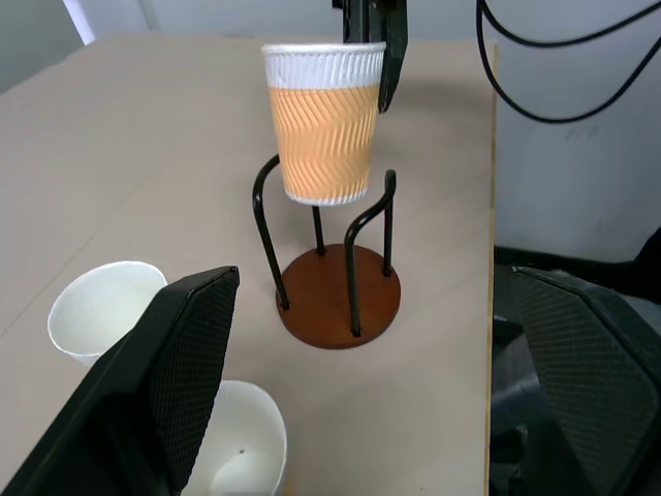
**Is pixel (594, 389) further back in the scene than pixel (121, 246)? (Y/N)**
N

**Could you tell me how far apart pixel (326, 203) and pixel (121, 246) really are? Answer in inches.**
Measured in 3D, the distance from pixel (326, 203) to pixel (121, 246) is 10.1 in.

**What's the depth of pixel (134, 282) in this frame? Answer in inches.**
Pixel (134, 282) sits 11.2 in from the camera.

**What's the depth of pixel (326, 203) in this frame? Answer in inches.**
Along the camera's viewing axis, pixel (326, 203) is 10.3 in out.

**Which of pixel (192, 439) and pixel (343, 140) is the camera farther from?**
Depth comparison of pixel (192, 439) and pixel (343, 140): the farther is pixel (343, 140).

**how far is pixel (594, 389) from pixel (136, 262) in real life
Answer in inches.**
Pixel (594, 389) lies at a distance from pixel (136, 262) of about 10.7 in.

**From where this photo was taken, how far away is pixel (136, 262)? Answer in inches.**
In this image, the depth of pixel (136, 262) is roughly 10.8 in.

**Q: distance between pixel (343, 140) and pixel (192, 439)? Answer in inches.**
As the crow flies, pixel (343, 140) to pixel (192, 439) is 7.7 in.

